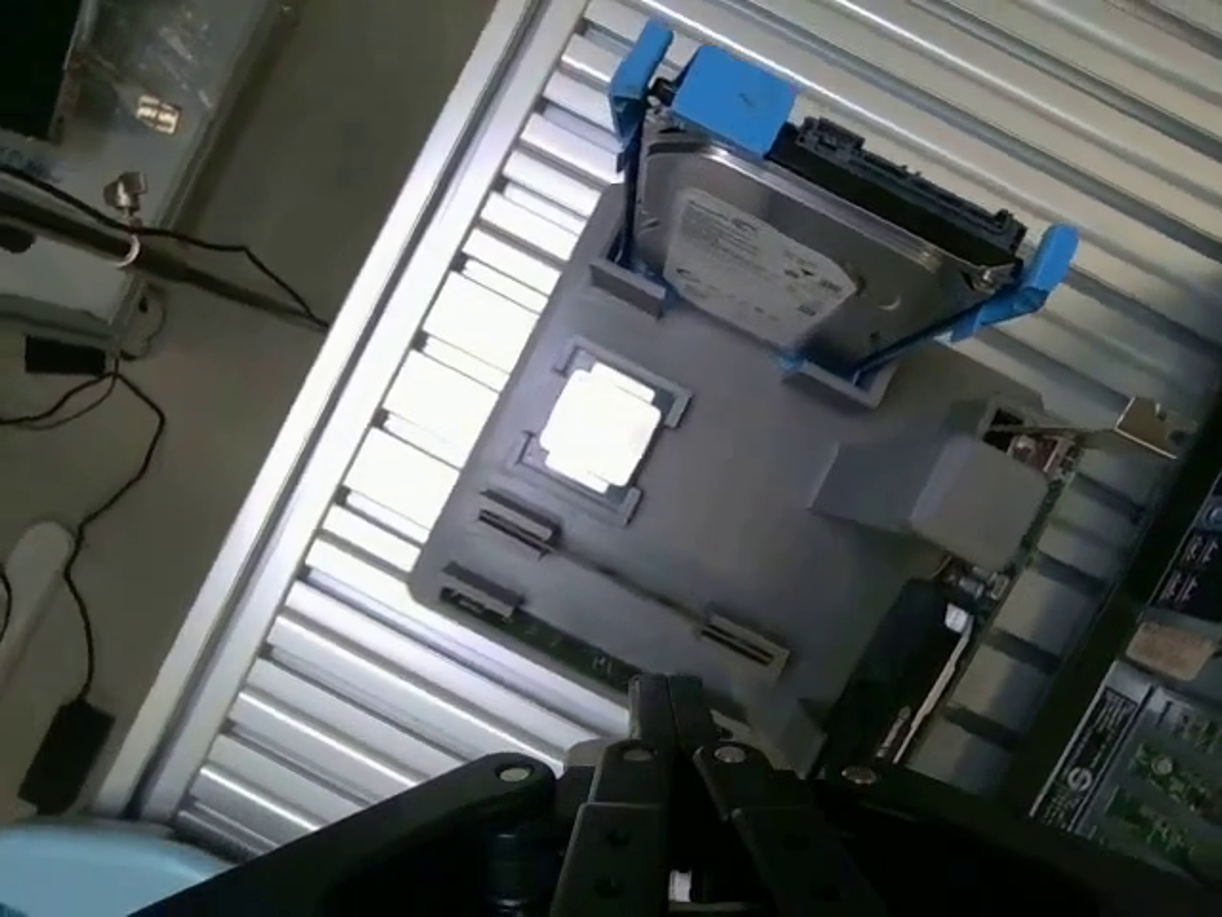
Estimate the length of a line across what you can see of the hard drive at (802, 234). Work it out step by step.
Actual size ≈ 9.8 cm
Opposite edges: (640, 153), (960, 313)
Apparent size = √((960 − 640)² + (313 − 153)²) = 358 px
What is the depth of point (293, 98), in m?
1.19
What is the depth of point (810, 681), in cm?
32.9
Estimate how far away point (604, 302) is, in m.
0.33
